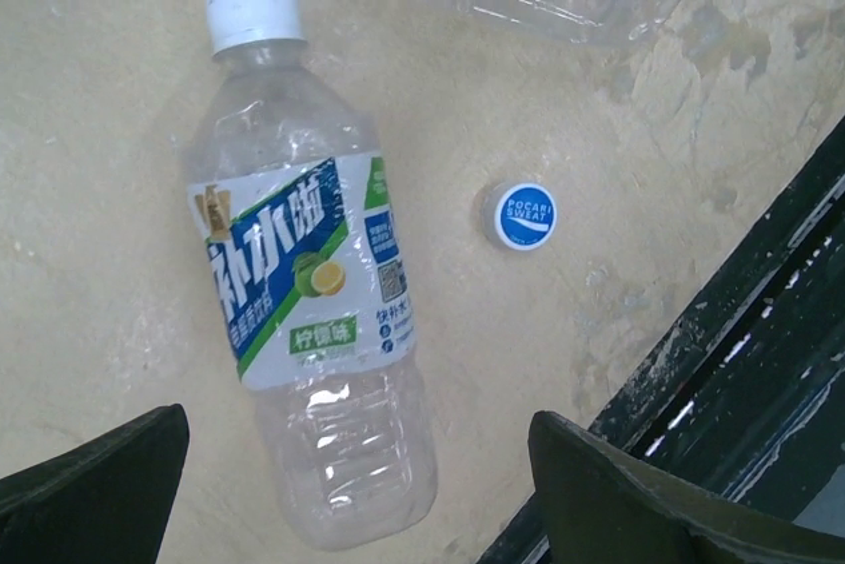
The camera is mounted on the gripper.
- To make the centring error on the white cap near [270, 26] worse, should the camera be rotated left or right?
- Right.
- To push the white cap near [270, 26] off the farther of the photo's left and right edges, which side of it do I poke, right or left?
- Left.
